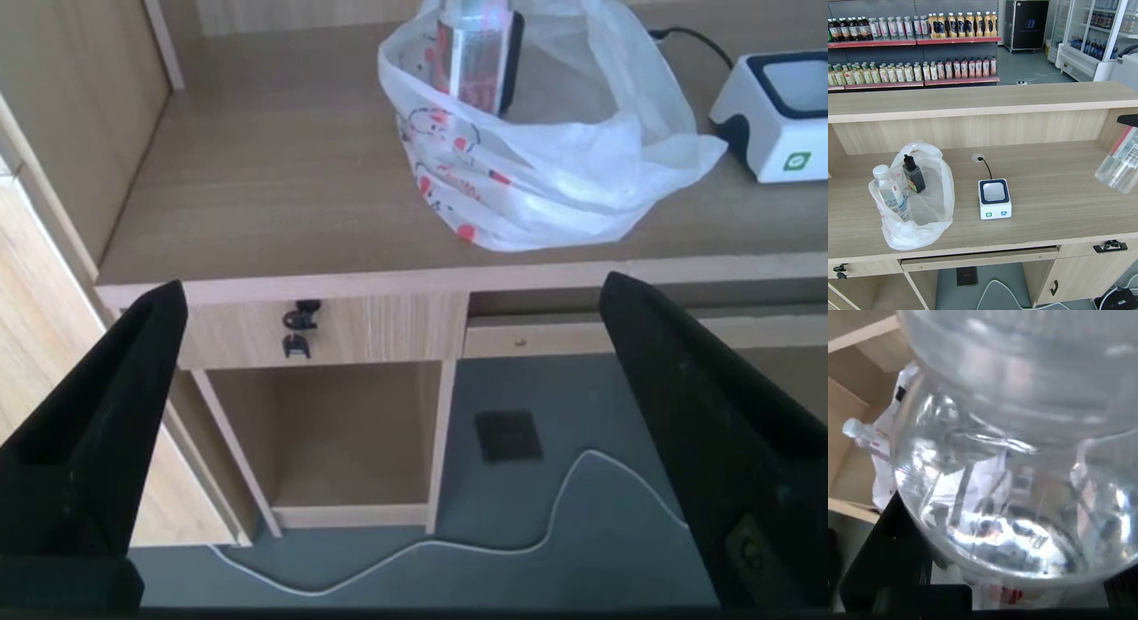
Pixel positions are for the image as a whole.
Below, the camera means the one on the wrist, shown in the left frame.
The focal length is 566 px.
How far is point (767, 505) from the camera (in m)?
0.078
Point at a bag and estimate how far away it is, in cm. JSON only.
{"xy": [543, 147], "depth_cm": 37.5}
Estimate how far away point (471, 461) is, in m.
1.040
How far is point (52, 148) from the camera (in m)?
0.405
